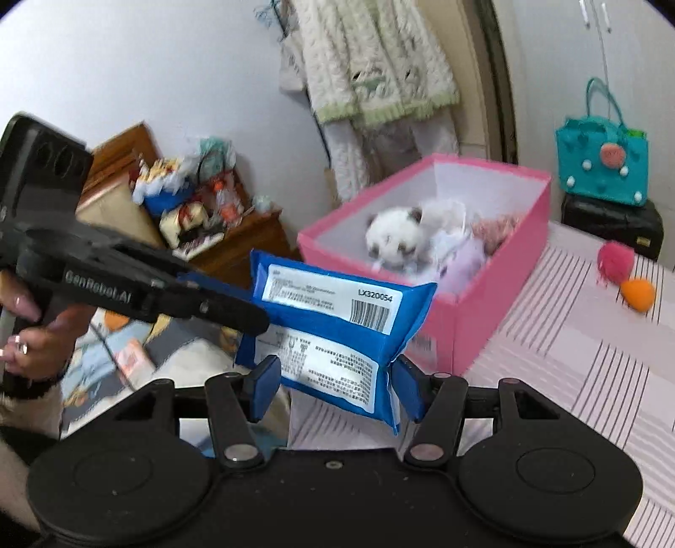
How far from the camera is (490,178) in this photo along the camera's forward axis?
0.410 m

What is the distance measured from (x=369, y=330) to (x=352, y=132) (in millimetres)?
1011

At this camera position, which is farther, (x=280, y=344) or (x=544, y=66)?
(x=544, y=66)

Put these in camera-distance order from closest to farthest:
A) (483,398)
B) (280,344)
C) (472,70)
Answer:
(483,398)
(280,344)
(472,70)

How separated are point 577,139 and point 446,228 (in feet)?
2.047

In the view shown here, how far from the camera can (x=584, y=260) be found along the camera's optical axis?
0.348 meters

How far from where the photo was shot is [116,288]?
119 millimetres

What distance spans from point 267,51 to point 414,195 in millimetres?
1313

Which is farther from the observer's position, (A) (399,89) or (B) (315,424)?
(A) (399,89)

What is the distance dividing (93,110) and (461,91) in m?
1.542

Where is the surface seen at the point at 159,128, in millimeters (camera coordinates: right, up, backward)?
(-758, 716, -1088)

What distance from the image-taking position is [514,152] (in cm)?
100.6

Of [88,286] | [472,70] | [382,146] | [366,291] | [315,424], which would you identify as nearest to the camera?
[88,286]

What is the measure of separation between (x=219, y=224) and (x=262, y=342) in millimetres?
1102

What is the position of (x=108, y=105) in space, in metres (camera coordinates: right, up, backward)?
(-0.954, 0.792, -0.900)

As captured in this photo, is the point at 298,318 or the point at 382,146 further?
the point at 382,146

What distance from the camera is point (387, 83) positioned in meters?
0.872

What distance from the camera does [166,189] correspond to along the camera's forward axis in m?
1.028

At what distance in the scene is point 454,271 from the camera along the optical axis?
12.95 inches

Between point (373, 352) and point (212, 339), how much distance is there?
2.722ft

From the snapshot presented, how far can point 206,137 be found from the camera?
1.179 meters

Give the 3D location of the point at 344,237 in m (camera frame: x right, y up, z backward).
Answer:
(0.016, 0.070, -0.404)

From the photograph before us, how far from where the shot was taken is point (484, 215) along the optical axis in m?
0.457
